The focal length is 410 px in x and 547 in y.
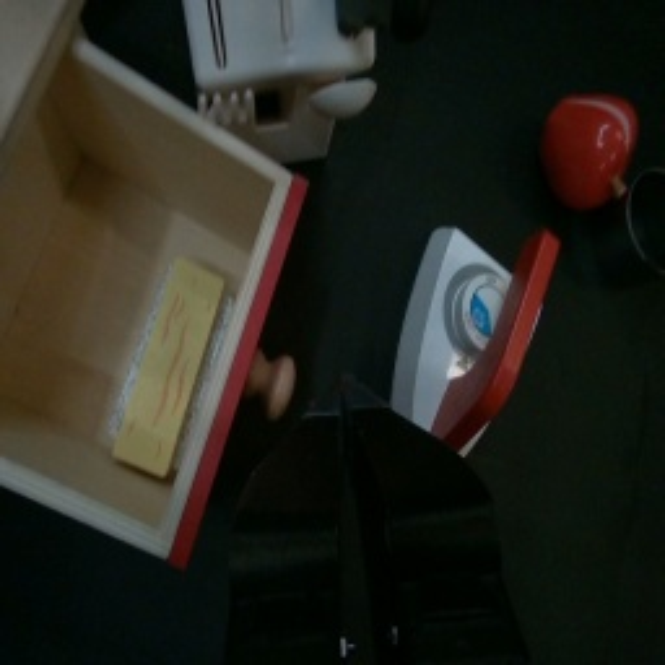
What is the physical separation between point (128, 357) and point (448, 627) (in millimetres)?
204

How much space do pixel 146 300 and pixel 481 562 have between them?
208 mm

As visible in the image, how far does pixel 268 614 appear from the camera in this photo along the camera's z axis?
0.069 metres

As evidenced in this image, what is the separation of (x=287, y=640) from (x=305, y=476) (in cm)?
2.5

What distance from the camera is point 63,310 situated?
0.723 feet

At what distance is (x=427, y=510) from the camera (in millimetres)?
74

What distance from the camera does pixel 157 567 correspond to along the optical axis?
22.4 centimetres

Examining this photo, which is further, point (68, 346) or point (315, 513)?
point (68, 346)

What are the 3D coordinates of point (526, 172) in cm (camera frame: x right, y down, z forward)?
(14.5, -8.8, 29.0)

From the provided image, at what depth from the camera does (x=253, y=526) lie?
7.2cm

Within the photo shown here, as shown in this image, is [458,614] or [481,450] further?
[481,450]

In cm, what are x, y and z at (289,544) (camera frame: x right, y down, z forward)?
(-0.6, 2.7, 7.1)

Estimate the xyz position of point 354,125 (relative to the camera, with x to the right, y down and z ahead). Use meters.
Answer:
(0.019, -0.105, 0.270)

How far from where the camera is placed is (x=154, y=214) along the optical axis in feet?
0.770

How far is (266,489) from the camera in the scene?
8.1 centimetres

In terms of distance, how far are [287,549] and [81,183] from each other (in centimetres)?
22.7

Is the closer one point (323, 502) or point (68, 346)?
point (323, 502)

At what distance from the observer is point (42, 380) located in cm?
21.4

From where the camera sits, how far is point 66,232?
0.738 feet

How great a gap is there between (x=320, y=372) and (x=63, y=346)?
0.143 metres

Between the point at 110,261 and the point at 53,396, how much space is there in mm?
62
